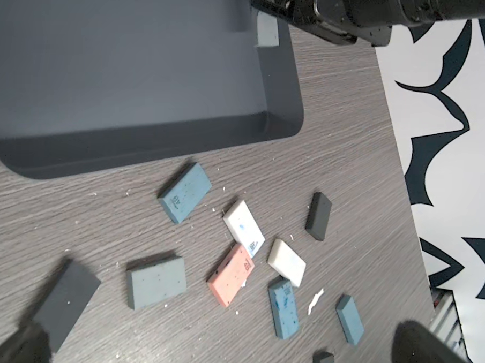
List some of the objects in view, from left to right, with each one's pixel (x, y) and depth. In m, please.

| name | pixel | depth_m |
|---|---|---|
| black eraser | [59, 312] | 0.219 |
| gray eraser | [154, 283] | 0.262 |
| blue eraser | [179, 199] | 0.287 |
| pink eraser | [231, 274] | 0.311 |
| white eraser | [243, 228] | 0.330 |
| white eraser | [282, 257] | 0.356 |
| blue eraser | [283, 303] | 0.347 |
| black eraser | [318, 216] | 0.409 |
| blue eraser | [352, 327] | 0.420 |

